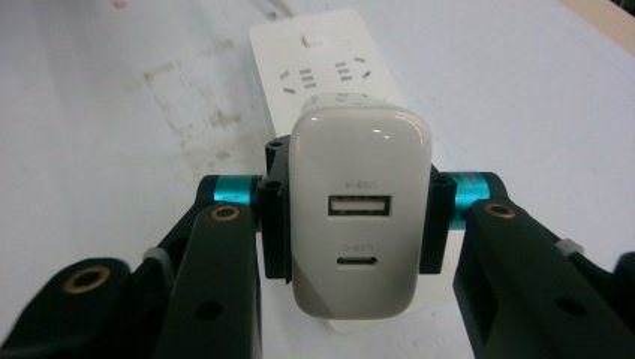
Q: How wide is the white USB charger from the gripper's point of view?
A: 34 mm
